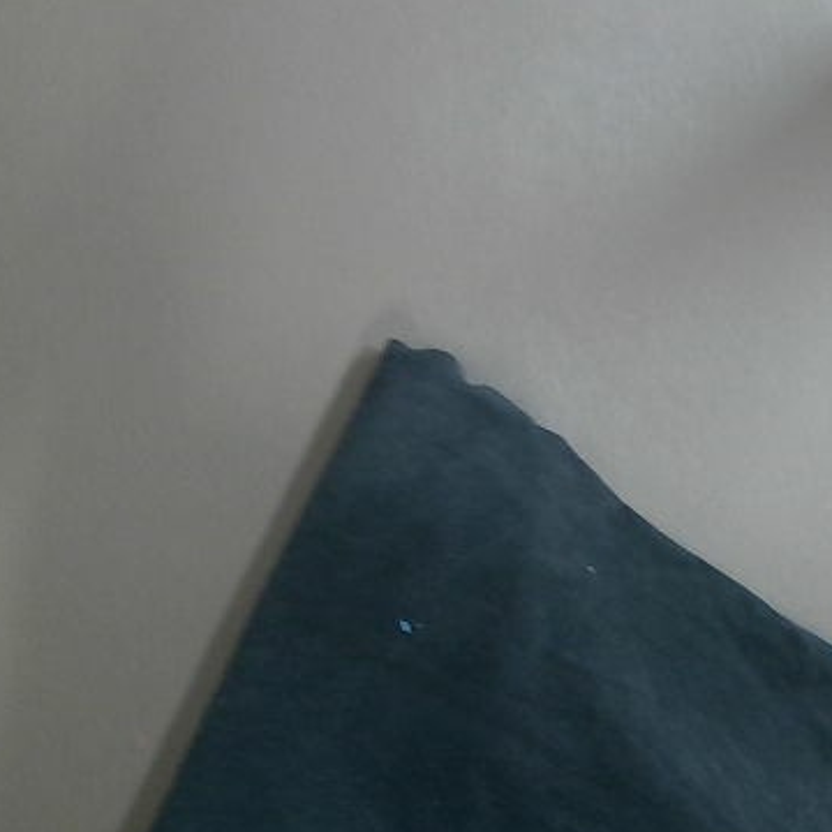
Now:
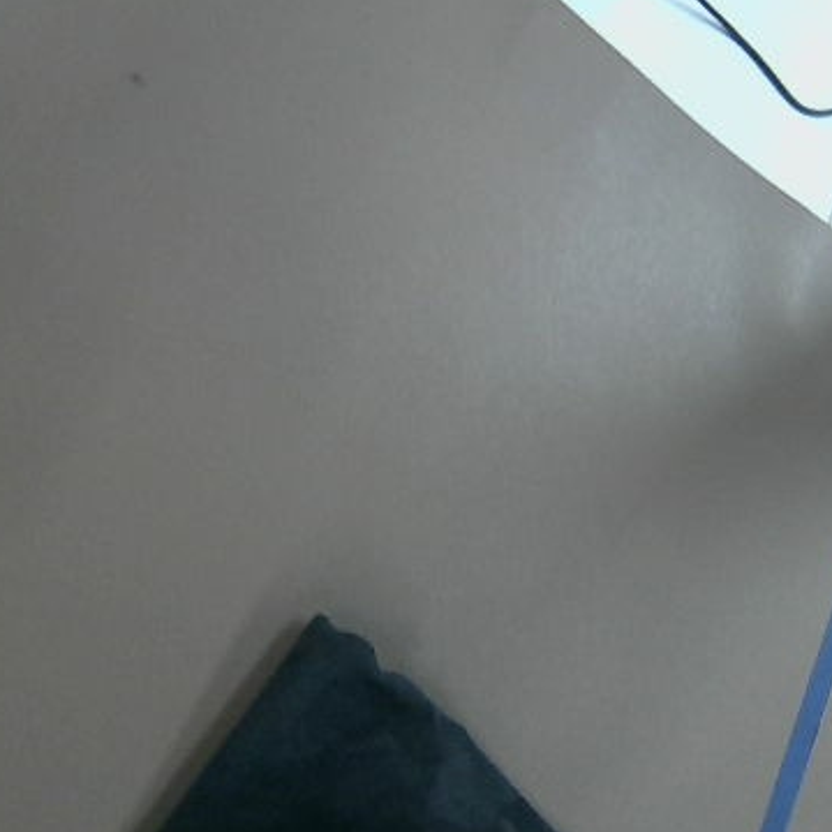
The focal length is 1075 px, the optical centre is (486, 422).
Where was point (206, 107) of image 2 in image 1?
out of view
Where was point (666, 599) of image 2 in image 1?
[788, 259]
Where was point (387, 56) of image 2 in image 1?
out of view
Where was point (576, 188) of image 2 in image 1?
out of view
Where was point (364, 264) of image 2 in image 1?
out of view
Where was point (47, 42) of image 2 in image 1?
out of view
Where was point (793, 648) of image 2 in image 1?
out of view
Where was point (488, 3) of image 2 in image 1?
out of view
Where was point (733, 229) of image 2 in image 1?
out of view
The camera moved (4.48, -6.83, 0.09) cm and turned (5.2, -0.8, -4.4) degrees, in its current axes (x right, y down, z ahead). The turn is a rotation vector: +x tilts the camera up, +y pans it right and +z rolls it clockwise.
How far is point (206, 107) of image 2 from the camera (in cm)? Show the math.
Match in image 1: out of view, so can't triangulate
Estimated depth ≈ 29.0 cm
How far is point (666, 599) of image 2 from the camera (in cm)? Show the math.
Match in image 1: (788, 259)
Lens distortion: small
With the camera's turn undone = (788, 259) rotated by (-5.2, 0.8, 4.4) degrees = (809, 381)
Shift in y = 381 − 599 = -218 px
Pixels from centre = 381 − 422 = -41 px
Depth = (focal length × move down − pixels from centre × move ahead) / shift = (1075 × (-6.83) − (-41) × 0.09) / (-218) = (-7342.25 − (-3.69)) / (-218) = -7338.56 / (-218) = 33.7 cm
